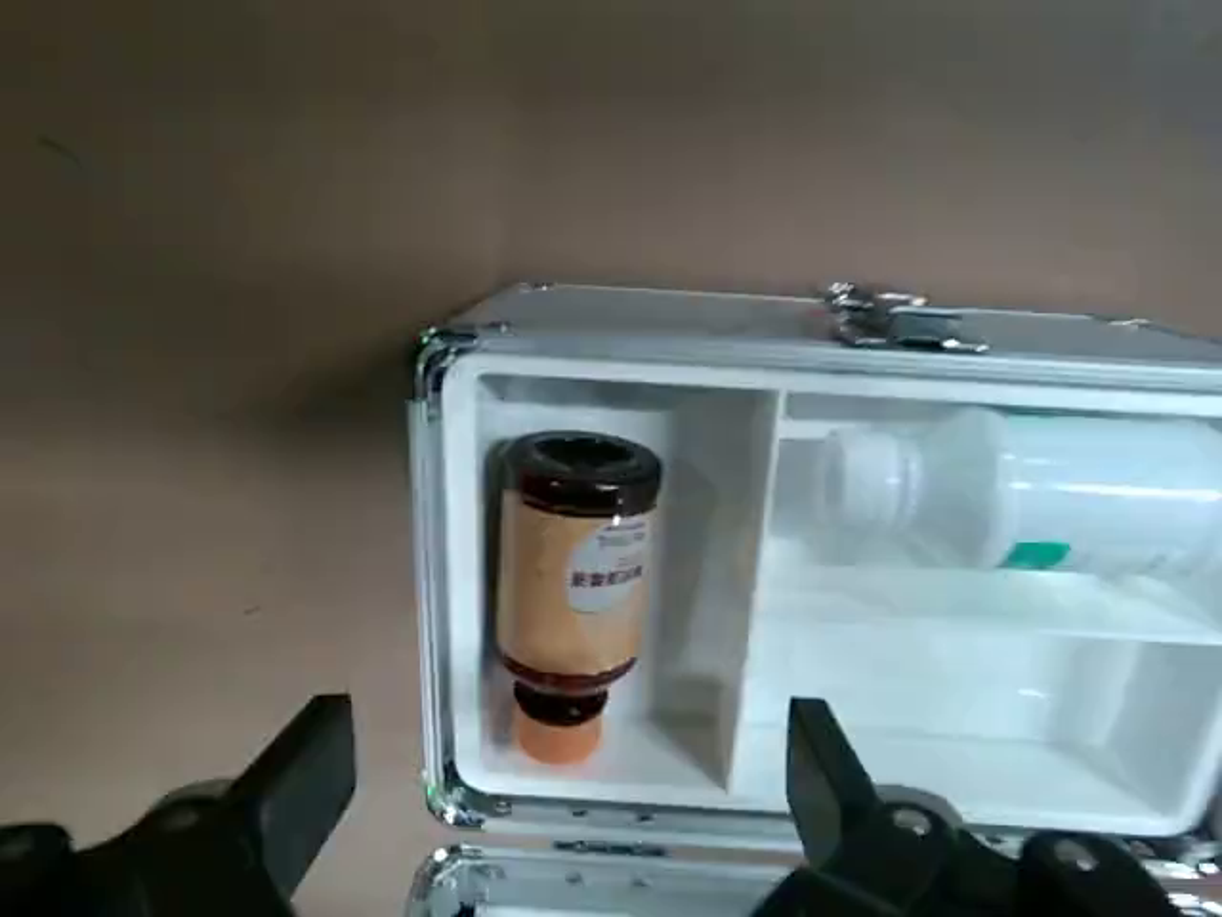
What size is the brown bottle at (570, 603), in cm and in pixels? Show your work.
Real size ≈ 10.3 cm
Edge pixels: (556, 763), (586, 432)
Size in the image = √((586 − 556)² + (763 − 432)²) = 332 px
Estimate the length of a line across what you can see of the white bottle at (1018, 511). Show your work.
Real size ≈ 4.0 cm
Edge pixels: (1016, 568), (1022, 413)
Size in the image = √((1022 − 1016)² + (568 − 413)²) = 155 px
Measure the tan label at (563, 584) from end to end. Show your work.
Real size ≈ 4.1 cm
Edge pixels: (499, 580), (646, 590)
Size in the image = √((646 − 499)² + (590 − 580)²) = 147 px
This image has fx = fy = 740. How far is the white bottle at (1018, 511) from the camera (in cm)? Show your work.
Distance = focal length × real size / size in the image = 740 × 4.0 / 155 = 19.1 cm
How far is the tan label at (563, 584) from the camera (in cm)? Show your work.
Distance = focal length × real size / size in the image = 740 × 4.1 / 147 = 20.6 cm
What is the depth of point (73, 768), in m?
0.383
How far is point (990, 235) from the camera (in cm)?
27.9
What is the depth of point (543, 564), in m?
0.198
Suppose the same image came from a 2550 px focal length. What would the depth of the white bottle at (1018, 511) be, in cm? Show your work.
Distance = focal length × real size / size in the image = 2550 × 4.0 / 155 = 65.8 cm
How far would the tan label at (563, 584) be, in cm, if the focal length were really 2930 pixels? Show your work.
Distance = focal length × real size / size in the image = 2930 × 4.1 / 147 = 81.7 cm
